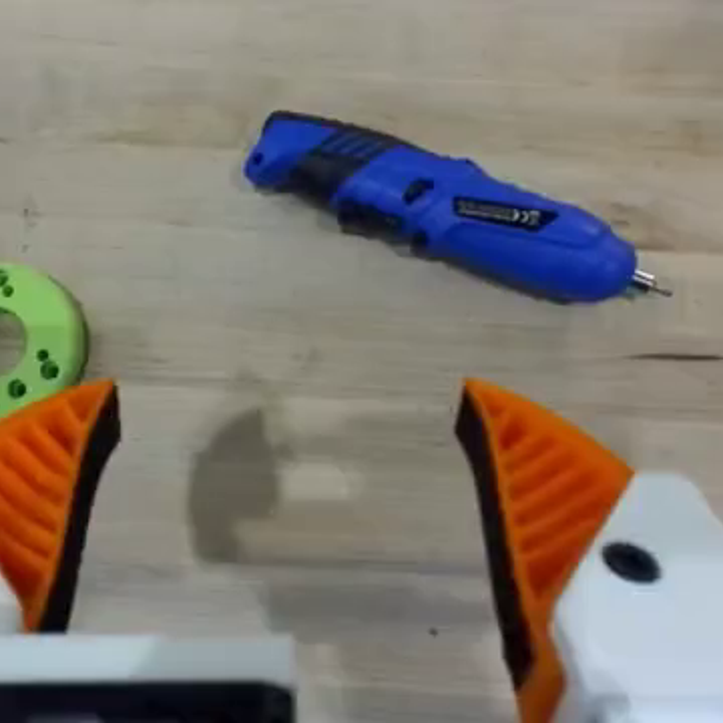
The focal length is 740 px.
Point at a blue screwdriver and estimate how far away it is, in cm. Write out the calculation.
Position in the image: (448, 201)
Edges: (258, 137), (655, 285)
Size in the image = √((655 - 258)² + (285 - 137)²) = 424 px
True size ≈ 22.9 cm
Depth = focal length · true size / size in the image = 740 · 22.9 / 424 = 40.0 cm
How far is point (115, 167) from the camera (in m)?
0.418
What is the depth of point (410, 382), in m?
0.398
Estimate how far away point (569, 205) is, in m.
0.370
